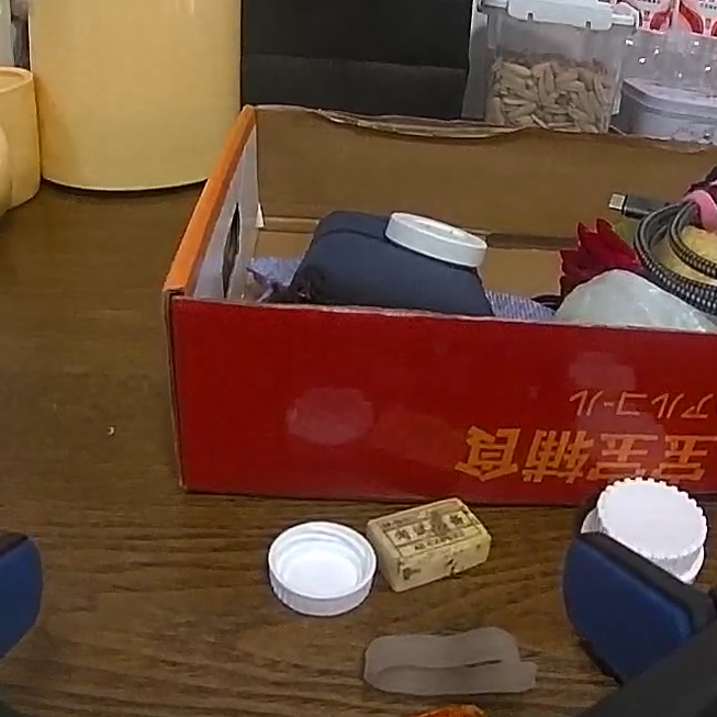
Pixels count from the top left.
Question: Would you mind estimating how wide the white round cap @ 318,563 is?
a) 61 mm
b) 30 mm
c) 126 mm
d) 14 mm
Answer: b

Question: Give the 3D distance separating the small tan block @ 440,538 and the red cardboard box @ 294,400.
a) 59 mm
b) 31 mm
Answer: a

